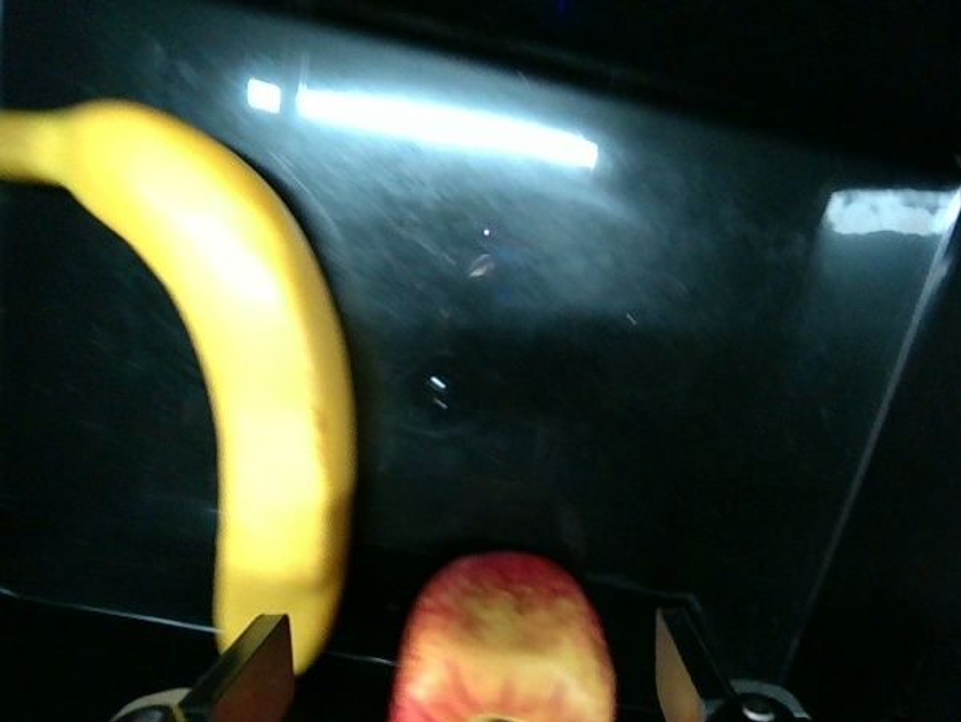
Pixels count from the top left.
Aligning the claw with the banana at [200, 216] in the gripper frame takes 74 millimetres to the left and 108 millimetres up.
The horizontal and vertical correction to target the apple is 7 millimetres to the right and 14 millimetres down.
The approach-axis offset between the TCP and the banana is 9 millimetres.
